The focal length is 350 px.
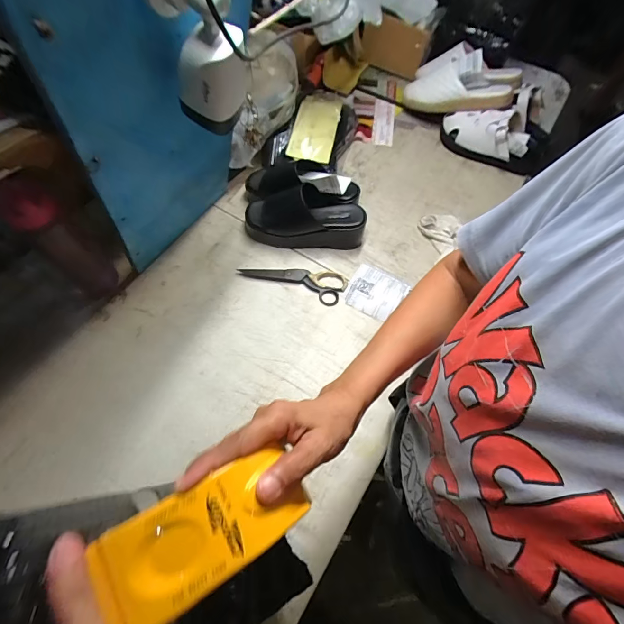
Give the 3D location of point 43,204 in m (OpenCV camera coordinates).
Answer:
(-0.346, -0.139, 0.448)

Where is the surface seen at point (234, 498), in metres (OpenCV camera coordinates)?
(-0.049, 0.118, 0.220)

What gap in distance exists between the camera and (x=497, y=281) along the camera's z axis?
0.866 feet

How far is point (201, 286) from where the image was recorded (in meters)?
0.656

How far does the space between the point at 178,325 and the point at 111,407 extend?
0.167 m

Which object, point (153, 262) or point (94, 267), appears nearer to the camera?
point (94, 267)

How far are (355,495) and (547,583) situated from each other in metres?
0.353

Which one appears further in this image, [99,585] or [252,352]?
[252,352]

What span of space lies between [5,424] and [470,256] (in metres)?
0.708

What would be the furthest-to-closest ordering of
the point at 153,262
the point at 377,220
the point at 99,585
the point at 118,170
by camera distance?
the point at 377,220 > the point at 153,262 > the point at 118,170 > the point at 99,585

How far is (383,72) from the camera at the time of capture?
1.007 metres

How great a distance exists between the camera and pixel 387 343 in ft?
1.123

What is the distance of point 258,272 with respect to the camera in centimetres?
66.9

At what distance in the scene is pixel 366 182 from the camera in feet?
2.592

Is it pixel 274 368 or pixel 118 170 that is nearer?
pixel 118 170

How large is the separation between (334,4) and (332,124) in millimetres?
218

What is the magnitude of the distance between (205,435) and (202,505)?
359 millimetres

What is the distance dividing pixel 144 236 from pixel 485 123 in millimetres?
763

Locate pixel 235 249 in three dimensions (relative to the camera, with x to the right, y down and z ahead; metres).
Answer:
(-0.151, -0.124, 0.693)

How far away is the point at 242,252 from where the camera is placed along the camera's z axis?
27.20 inches

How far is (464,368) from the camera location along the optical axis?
261mm

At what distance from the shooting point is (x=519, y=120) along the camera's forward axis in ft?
2.576

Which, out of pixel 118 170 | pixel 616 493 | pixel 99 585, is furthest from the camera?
pixel 118 170
